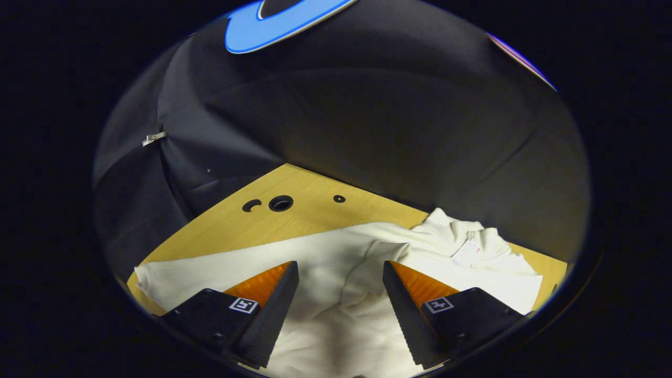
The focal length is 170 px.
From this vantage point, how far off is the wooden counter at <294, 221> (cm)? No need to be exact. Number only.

30

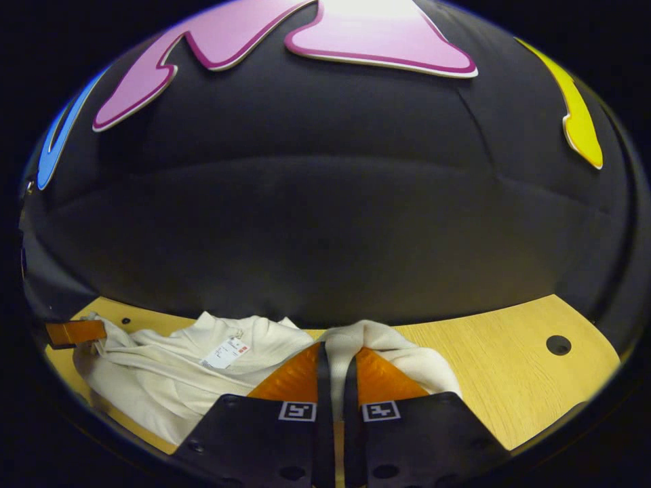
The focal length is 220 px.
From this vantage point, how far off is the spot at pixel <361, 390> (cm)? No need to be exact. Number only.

8

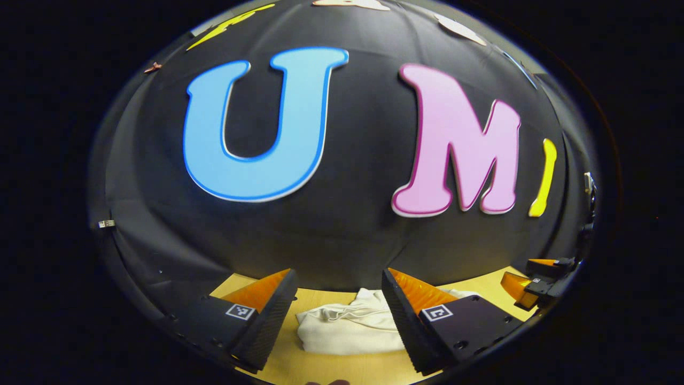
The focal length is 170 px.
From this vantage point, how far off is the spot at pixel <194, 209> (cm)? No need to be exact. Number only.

30

